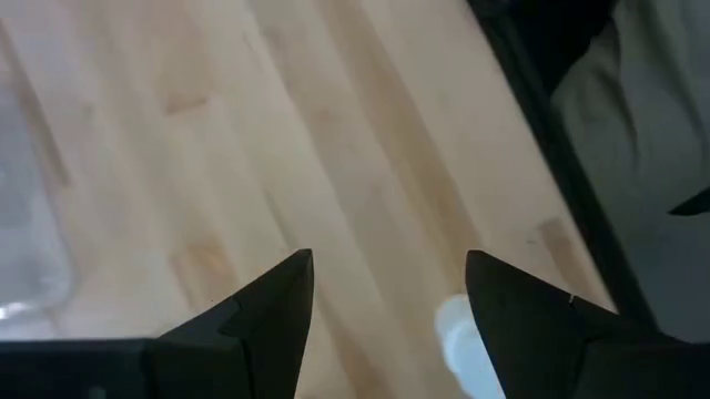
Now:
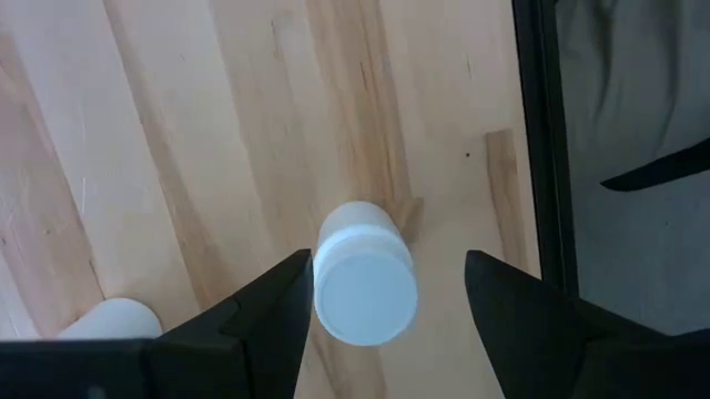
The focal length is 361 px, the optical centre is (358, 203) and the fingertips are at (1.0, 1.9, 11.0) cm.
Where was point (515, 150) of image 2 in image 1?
[565, 231]
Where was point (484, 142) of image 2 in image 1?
[539, 230]
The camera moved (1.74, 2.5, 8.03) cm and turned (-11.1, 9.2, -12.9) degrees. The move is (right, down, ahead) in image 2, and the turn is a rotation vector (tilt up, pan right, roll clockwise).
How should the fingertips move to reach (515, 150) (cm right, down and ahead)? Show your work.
Match in image 1: (565, 231)
Lens distortion: small
With the camera's turn undone = (565, 231) rotated by (11.1, -9.2, 12.9) degrees = (490, 198)
Shift in y = 198 - 150 = 48 px
Pixels from centre = 198 - 203 = -5 px
Depth = (focal length * move down - pixels from centre * move ahead) / shift = (361 * 2.5 - (-5) * 8.03) / 48 = (902.5 - (-40.15)) / 48 = 942.65 / 48 = 19.6 cm
Right of the camera = (x - centre x) * depth / focal length = (515 - 358) * 19.6 / 361 = 8.5 cm
Down from the camera = (y - centre y) * depth / focal length = (150 - 203) * 19.6 / 361 = -2.9 cm
From the fingertips = (right, down, depth) - fingertips = (8.5, -2.9, 19.6) - (1.0, 1.9, 11.0) = (7.5, -4.8, 8.6) cm
Between the fingers? no
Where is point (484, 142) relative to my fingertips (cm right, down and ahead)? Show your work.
Match in image 1: (539, 230)
Lens distortion: small
With the camera's turn undone = (539, 230) rotated by (11.1, -9.2, 12.9) degrees = (469, 192)
Shift in y = 192 - 142 = 50 px
Pixels from centre = 192 - 203 = -11 px
Depth = (focal length * move down - pixels from centre * move ahead) / shift = (361 * 2.5 - (-11) * 8.03) / 50 = (902.5 - (-88.33)) / 50 = 990.83 / 50 = 19.8 cm
Right of the camera = (x - centre x) * depth / focal length = (484 - 358) * 19.8 / 361 = 6.9 cm
Down from the camera = (y - centre y) * depth / focal length = (142 - 203) * 19.8 / 361 = -3.3 cm
From the fingertips = (right, down, depth) - fingertips = (6.9, -3.3, 19.8) - (1.0, 1.9, 11.0) = (5.9, -5.2, 8.8) cm
Between the fingers? no
